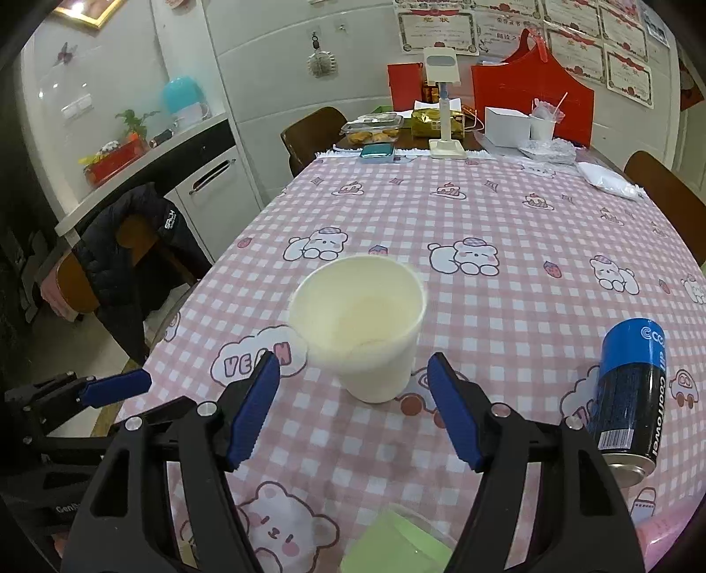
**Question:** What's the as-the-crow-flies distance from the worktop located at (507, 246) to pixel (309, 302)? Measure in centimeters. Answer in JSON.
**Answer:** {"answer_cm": 24.0}

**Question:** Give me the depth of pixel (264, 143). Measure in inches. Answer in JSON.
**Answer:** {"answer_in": 44.8}

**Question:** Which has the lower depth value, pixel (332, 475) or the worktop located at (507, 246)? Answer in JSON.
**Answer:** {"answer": "pixel (332, 475)"}

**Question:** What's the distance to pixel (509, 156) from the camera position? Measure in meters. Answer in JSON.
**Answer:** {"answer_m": 0.454}

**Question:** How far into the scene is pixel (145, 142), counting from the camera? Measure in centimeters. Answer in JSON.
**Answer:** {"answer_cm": 77.1}

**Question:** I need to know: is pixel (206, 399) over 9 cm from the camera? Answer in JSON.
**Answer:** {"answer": true}

